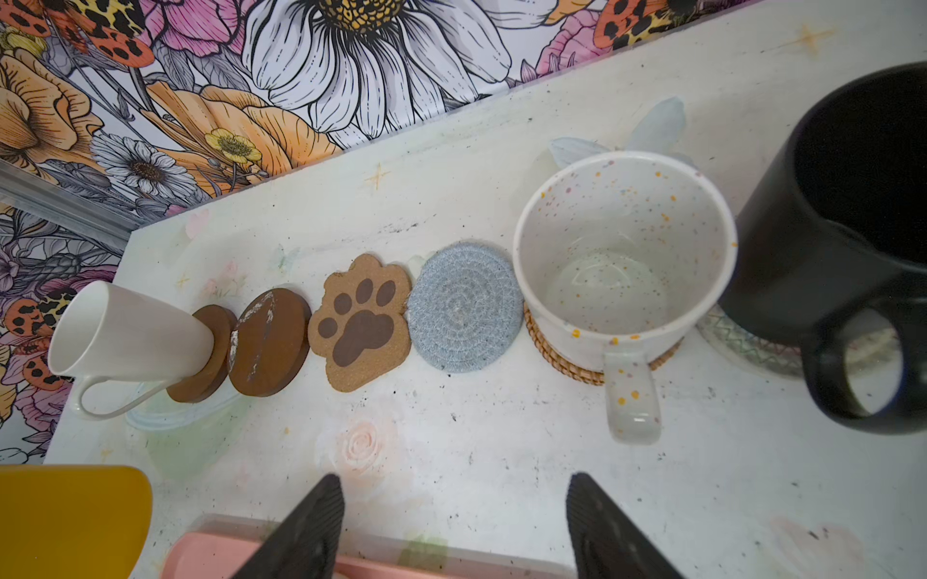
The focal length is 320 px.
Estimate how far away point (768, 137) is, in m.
0.229
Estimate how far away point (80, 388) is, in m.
0.281
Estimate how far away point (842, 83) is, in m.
0.223
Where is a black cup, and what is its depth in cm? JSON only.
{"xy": [796, 298], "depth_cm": 14.7}
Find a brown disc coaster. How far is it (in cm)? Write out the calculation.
Pixel: (268, 351)
Opposite edges: (266, 395), (272, 289)
Apparent span = sqrt((272 - 266)^2 + (395 - 289)^2) = 106 px
Real span ≈ 10.9 cm
Depth = focal length * real span / apparent span = 320 * 10.9 / 106 = 32.9 cm
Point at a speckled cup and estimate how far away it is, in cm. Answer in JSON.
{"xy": [625, 252], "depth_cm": 22.2}
